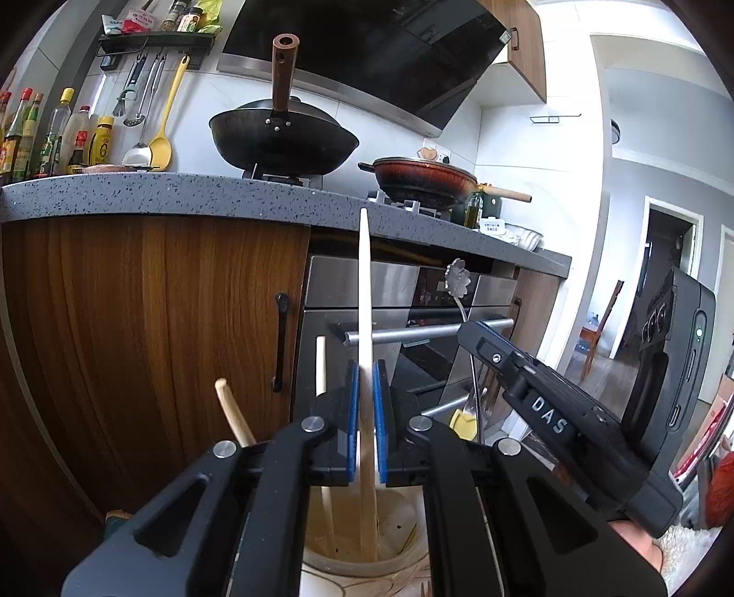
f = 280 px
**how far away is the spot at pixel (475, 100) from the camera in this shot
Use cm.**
111.7 cm

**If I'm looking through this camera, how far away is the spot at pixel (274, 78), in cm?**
28.6 cm

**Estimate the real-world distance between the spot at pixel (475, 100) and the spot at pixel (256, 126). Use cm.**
127.3 cm

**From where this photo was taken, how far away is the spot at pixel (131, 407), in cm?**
27.7 cm

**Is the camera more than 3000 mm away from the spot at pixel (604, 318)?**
No

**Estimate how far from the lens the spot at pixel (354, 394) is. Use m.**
0.097 m

